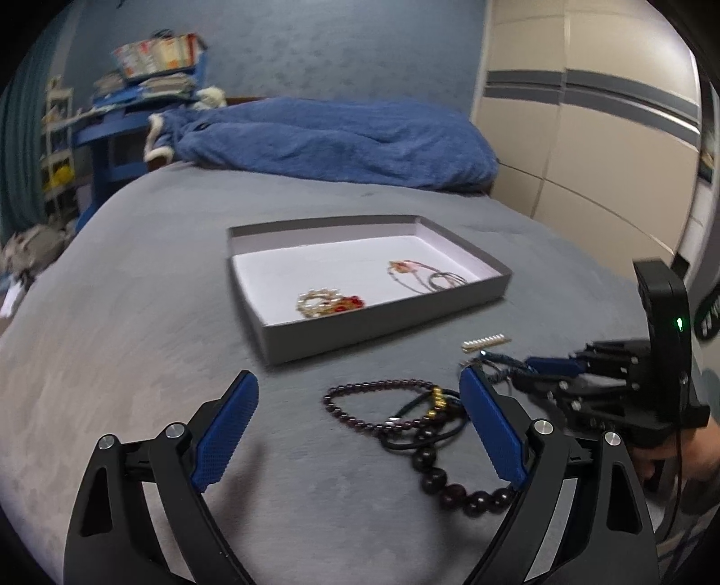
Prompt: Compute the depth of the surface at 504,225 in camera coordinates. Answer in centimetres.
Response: 68.6 cm.

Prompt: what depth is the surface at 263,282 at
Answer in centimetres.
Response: 26.7 cm.

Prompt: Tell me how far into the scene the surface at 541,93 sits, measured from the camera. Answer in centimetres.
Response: 108.1 cm.

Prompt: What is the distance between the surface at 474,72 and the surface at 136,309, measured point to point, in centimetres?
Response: 244.5 cm.

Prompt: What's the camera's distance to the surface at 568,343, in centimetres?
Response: 25.5 cm.

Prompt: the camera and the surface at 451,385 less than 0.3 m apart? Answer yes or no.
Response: Yes.

